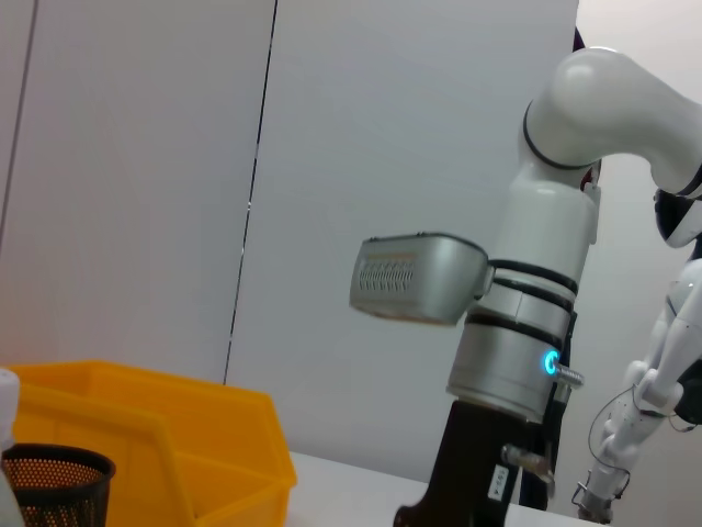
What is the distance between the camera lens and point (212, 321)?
856 millimetres

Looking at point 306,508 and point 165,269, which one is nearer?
point 306,508

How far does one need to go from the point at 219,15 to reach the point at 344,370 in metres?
0.457

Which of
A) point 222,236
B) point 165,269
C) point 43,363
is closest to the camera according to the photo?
point 43,363

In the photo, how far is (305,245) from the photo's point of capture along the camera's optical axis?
0.881m

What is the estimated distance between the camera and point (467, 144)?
2.767 feet

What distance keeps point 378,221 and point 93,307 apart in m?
0.373

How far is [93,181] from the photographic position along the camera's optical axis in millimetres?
620

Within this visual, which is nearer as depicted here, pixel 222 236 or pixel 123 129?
pixel 123 129

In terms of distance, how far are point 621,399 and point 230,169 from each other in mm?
1391

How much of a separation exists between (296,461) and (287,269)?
0.245 m

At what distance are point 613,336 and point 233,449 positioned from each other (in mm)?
2037

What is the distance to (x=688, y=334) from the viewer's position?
5.400 feet

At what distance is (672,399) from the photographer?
1665mm

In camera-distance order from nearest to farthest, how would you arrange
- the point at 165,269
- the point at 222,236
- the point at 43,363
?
the point at 43,363 < the point at 165,269 < the point at 222,236

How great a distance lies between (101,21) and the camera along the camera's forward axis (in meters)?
0.606

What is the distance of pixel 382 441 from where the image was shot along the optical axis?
2.765ft

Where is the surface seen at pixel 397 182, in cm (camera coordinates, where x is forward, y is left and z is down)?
(85.9, -6.9, -10.8)

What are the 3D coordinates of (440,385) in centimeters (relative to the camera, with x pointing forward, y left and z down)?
(83.1, -12.0, 14.9)

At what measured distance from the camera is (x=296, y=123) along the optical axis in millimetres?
895

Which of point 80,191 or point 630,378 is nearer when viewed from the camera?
point 80,191

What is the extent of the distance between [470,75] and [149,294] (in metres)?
0.475

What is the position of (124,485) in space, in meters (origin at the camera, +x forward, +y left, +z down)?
(0.428, 0.139, 0.139)
